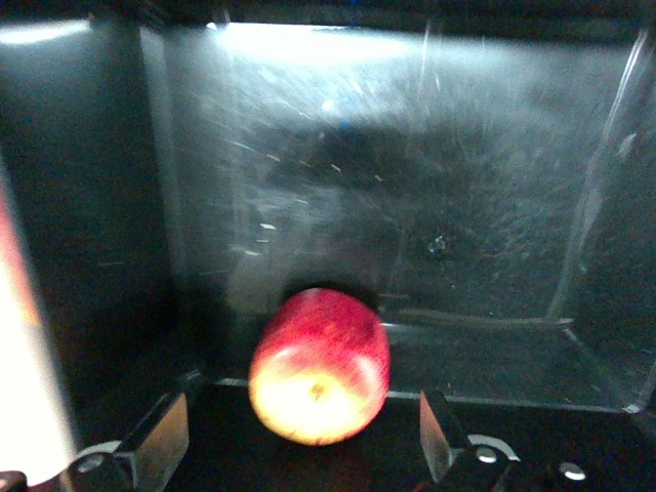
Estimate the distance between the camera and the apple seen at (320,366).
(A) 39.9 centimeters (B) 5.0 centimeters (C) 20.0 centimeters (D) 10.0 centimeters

(C)

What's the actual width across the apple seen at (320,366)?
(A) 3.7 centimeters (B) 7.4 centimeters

(B)

